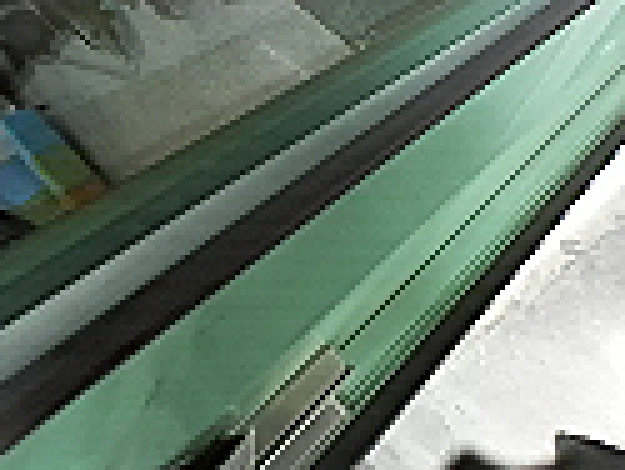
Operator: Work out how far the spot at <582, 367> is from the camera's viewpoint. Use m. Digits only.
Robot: 0.959
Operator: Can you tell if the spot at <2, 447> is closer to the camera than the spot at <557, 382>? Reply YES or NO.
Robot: YES
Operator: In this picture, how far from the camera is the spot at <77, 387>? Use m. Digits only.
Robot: 0.183
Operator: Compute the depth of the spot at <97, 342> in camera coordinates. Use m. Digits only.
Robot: 0.191
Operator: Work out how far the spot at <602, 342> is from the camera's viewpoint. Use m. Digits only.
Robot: 0.940
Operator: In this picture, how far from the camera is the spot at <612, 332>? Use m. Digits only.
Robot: 0.934
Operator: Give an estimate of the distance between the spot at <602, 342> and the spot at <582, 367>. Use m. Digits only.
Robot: 0.071
